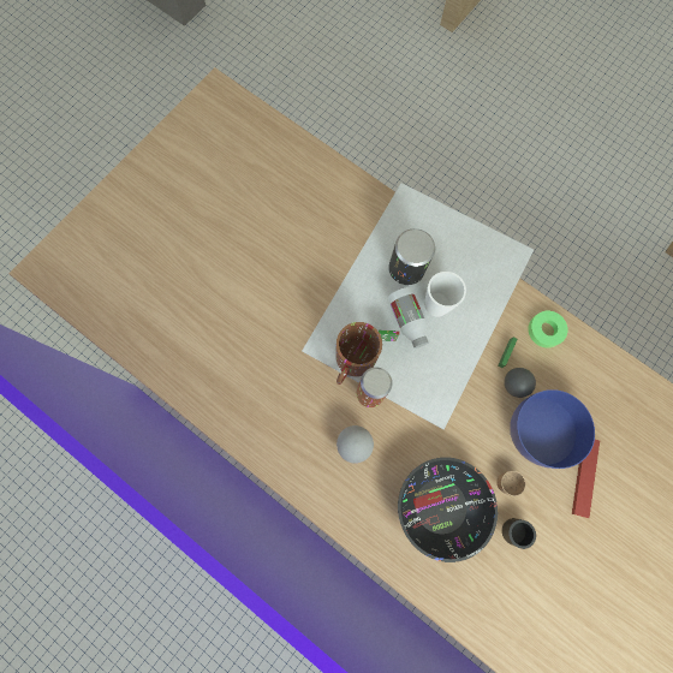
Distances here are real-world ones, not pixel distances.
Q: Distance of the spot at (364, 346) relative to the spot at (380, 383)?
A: 161 millimeters
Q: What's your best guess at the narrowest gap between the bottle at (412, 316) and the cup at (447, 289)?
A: 14 millimeters
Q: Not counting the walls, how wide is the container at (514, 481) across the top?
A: 41 millimeters
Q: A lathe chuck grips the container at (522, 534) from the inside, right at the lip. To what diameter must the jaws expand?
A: 38 millimeters
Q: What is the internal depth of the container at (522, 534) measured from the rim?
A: 38 millimeters
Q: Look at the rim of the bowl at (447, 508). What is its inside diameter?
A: 160 millimeters
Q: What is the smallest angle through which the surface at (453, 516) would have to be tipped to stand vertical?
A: 90 degrees
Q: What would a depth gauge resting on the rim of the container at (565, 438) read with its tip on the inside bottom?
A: 57 millimeters
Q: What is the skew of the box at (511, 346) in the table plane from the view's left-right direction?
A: 63 degrees
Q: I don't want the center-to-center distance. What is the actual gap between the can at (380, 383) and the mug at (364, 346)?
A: 9 millimeters
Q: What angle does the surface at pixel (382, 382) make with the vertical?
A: 89 degrees
